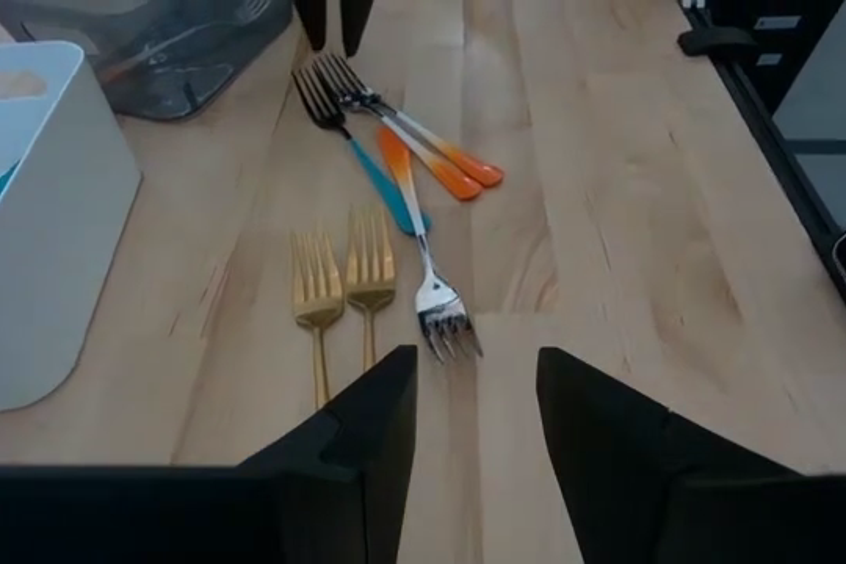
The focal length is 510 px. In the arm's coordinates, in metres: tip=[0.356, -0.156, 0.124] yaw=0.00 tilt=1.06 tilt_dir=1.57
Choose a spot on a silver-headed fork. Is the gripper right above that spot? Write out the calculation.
Silver-headed fork: at (442, 320)
Where the gripper would land: (463, 535)
Gap right in the image ~ -0.008 m
Gap up in the image ~ 0.101 m
Image right, in the arm's axes = (cos(yaw), sin(yaw)) = (cos(0.00), sin(0.00)) = (1.000, 0.000)
Image up, in the arm's axes = (-sin(yaw), cos(yaw)) = (0.000, 1.000)
Move = gap right * image right + gap up * image up = -0.008 * (1.000, 0.000) + 0.101 * (0.000, 1.000) = (-0.008, 0.101) m
Goal = tip + move = (0.356, -0.156) + (-0.008, 0.101) = (0.348, -0.055) m
Length of the move = sqrt((-0.008)**2 + 0.101**2) = 0.101 m
Lined up (within 0.02 m)? 0.101 >= 0.02, so no
